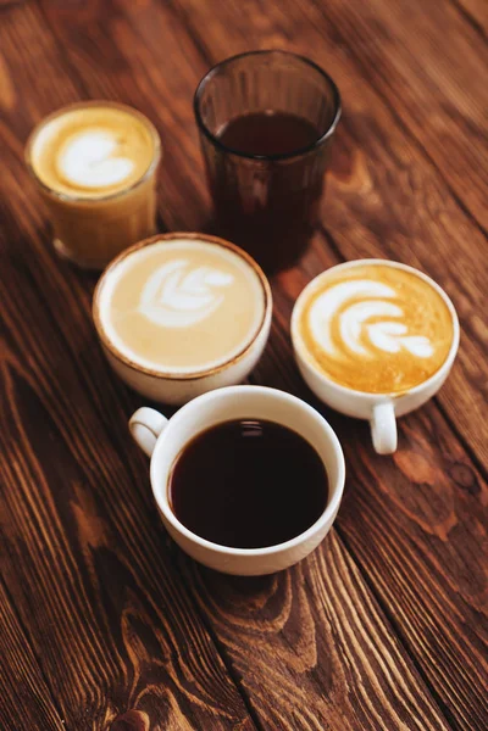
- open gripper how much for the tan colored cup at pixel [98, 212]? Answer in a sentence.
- It's about 6.3 cm across.
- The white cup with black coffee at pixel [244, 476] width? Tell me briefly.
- Around 9.2 cm across.
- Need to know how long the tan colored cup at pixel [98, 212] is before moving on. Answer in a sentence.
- I make the tan colored cup at pixel [98, 212] about 9.5 cm.
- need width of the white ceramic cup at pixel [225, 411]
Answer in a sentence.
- I'd estimate 9.2 cm.
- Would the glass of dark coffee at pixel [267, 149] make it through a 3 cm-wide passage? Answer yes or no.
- No
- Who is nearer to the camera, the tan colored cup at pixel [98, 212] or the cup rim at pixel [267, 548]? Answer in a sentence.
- The nearer one is the cup rim.
